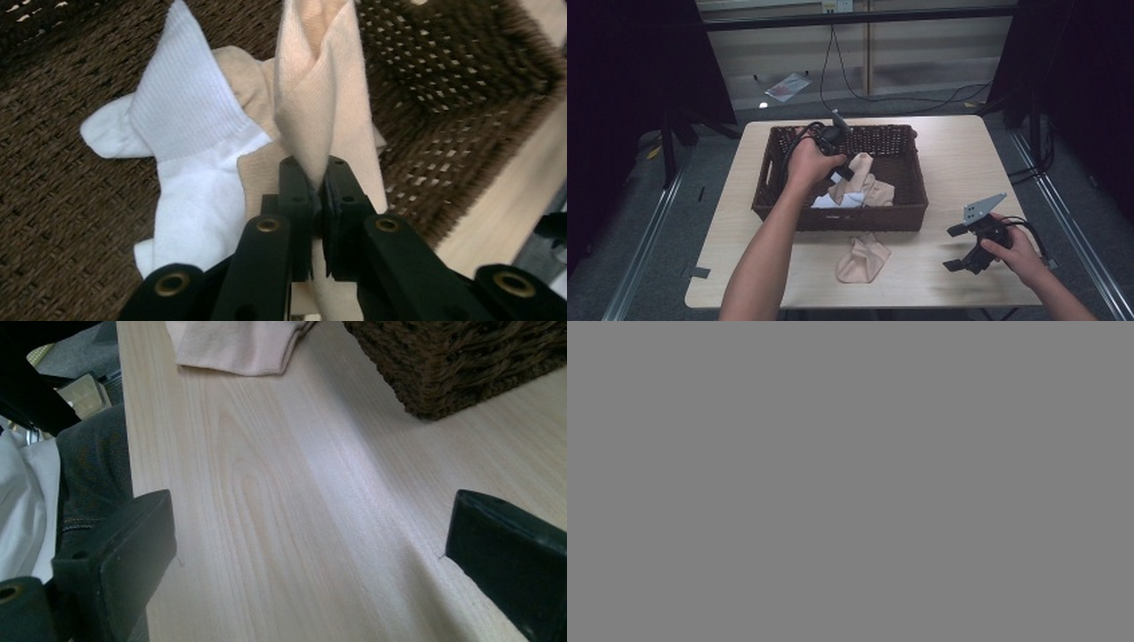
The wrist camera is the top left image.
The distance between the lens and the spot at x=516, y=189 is 30.8 centimetres.
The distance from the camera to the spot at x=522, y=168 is 31.3 centimetres.
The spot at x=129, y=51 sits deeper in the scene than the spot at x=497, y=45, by 3.6 centimetres.
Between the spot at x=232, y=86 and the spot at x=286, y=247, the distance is 16.0 centimetres.
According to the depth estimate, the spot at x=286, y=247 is 6.4 centimetres from the camera.
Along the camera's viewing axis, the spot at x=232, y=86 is 20.2 centimetres out.
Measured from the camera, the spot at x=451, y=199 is 15.6 centimetres away.
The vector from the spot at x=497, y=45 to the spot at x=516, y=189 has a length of 19.9 centimetres.
